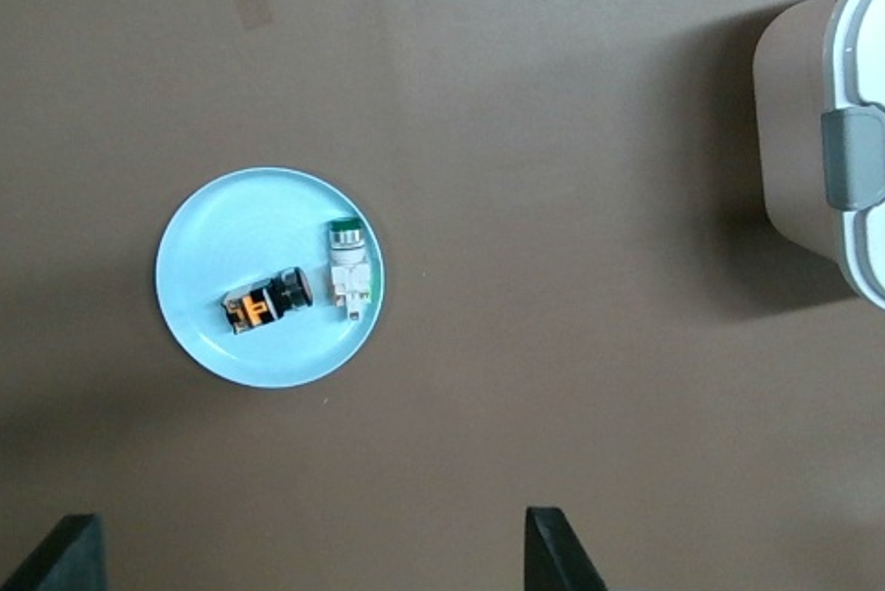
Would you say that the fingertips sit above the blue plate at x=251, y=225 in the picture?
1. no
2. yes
1. no
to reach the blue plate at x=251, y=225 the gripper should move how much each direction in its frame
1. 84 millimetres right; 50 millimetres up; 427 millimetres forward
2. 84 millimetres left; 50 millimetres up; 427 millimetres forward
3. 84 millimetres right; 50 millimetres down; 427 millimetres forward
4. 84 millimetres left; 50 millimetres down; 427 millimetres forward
2. 84 millimetres left; 50 millimetres up; 427 millimetres forward
